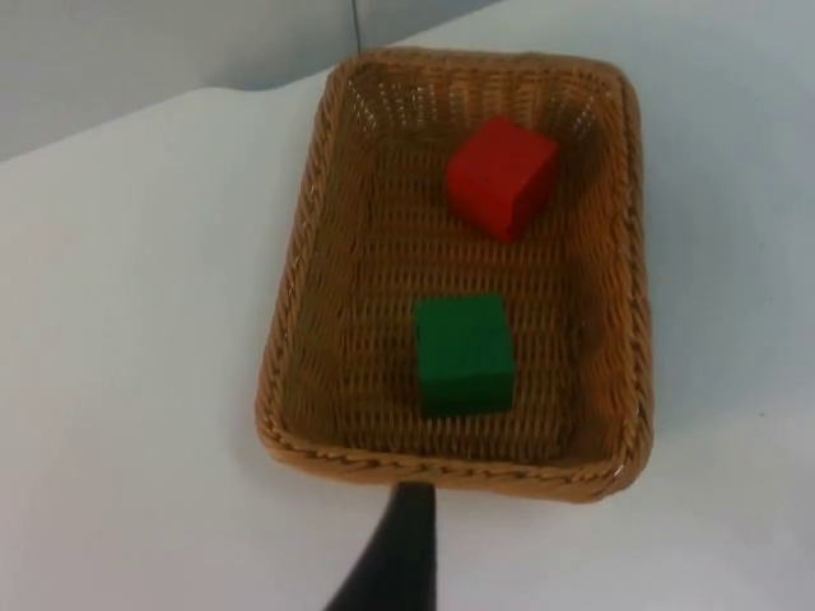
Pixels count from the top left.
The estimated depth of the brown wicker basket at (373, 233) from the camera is 506 mm.
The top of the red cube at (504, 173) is 63 mm above the table.
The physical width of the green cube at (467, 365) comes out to 48 mm.
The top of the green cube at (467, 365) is 65 mm above the table.
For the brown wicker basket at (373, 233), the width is 194 mm.
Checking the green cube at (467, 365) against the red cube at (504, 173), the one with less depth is the green cube.
